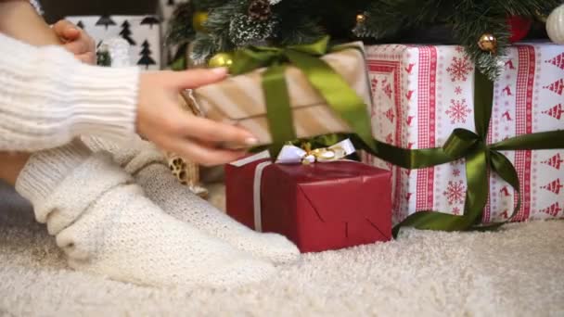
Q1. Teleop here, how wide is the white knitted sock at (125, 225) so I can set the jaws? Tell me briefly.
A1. 9.6 cm or so.

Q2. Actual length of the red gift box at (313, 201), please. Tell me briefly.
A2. It's about 19.2 cm long.

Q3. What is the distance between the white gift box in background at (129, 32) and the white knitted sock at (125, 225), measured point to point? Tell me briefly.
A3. I'd say 80.9 cm.

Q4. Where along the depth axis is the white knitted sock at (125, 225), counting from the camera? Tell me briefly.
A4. That's 102.0 cm.

